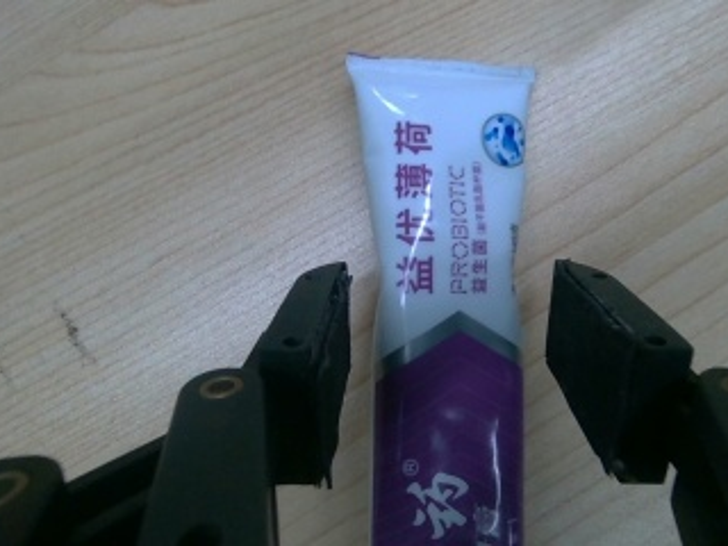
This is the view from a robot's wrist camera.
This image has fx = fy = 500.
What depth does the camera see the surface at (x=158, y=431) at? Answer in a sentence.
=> It's roughly 0.132 meters from the lens.
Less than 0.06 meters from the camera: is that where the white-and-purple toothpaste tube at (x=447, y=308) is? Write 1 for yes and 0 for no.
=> 0
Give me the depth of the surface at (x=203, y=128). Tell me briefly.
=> 0.133 meters.
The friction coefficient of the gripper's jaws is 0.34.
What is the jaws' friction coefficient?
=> The jaws' friction coefficient is 0.34.
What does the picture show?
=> A white and purple tube with Chinese writing lies on a light wood-grain surface between two black gripper jaws.
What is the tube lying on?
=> A light wood-grain surface.
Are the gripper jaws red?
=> No, they're black.
